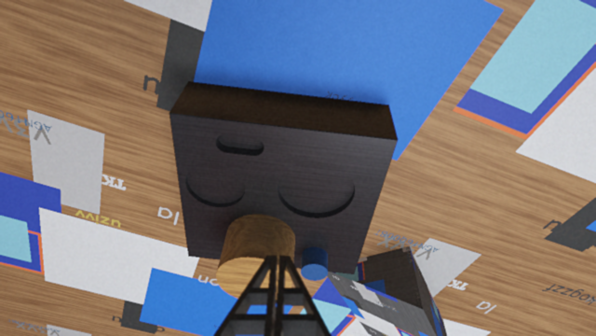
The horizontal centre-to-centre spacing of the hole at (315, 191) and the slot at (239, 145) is 6.3cm.
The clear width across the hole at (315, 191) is 5.5cm.
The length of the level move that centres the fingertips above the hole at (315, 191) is 6.8cm.
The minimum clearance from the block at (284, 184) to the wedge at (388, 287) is 3.5cm.
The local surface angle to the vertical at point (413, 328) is 54°.
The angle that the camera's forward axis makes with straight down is 39°.
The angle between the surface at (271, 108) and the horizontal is 90°.
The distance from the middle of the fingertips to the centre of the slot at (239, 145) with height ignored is 4.6cm.
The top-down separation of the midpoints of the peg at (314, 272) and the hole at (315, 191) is 7.2cm.
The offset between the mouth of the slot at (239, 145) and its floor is 0.7cm.
